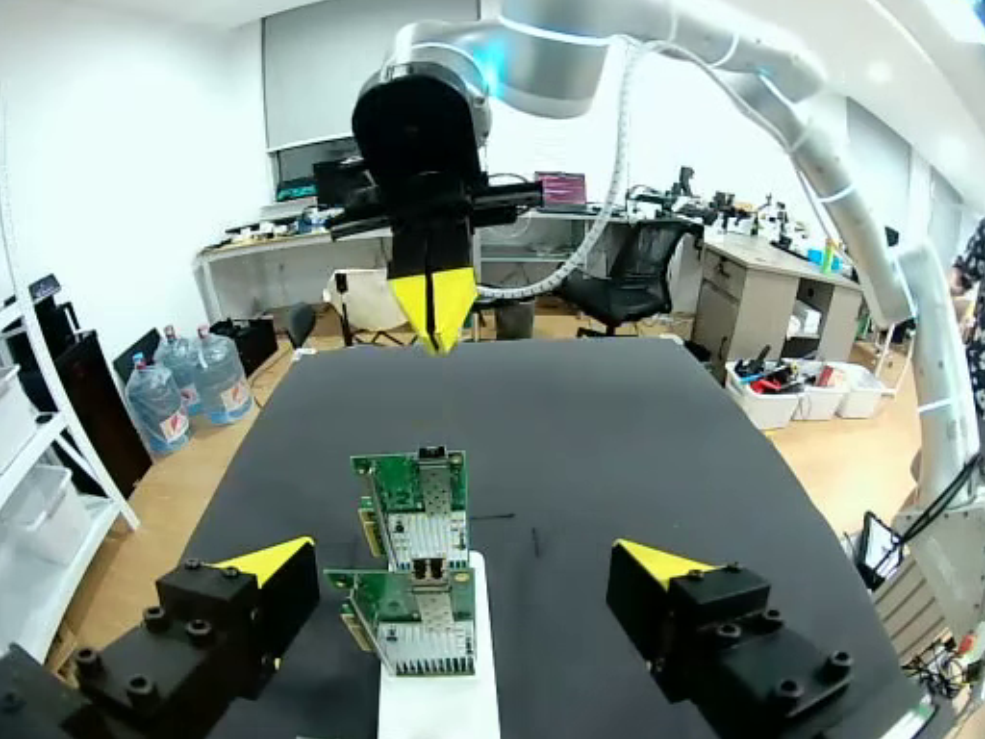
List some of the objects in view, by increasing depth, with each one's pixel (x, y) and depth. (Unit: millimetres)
- green circuit board card: [412, 507], 236 mm
- black office chair: [301, 318], 1331 mm
- clear plastic water bottle: [152, 393], 1463 mm
- grey desk: [751, 287], 1474 mm
- white plastic bin: [766, 412], 1483 mm
- clear plastic water bottle: [179, 355], 1659 mm
- clear plastic water bottle: [226, 397], 1740 mm
- black office chair: [635, 289], 1800 mm

